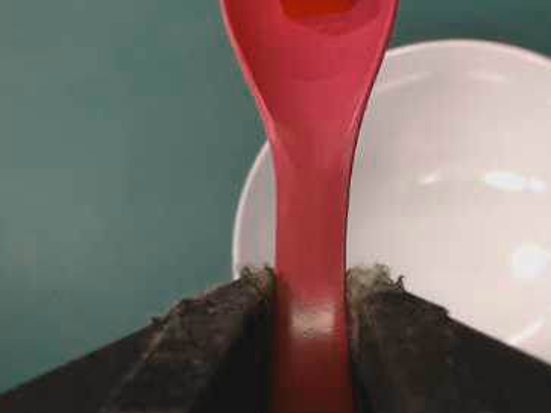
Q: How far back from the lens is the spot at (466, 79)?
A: About 15.1 in from the camera.
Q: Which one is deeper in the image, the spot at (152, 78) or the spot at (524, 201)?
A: The spot at (152, 78).
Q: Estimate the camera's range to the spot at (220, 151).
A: The depth is 17.5 in.
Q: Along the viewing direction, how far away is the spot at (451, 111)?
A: Depth: 15.7 in.
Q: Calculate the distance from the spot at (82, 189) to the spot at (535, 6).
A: It comes to 8.6 in.
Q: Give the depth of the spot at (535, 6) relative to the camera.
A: It's roughly 17.3 in from the lens.
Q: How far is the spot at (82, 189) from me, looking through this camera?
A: I'd estimate 17.8 in.
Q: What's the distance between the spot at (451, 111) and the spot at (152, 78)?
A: Approximately 5.8 in.
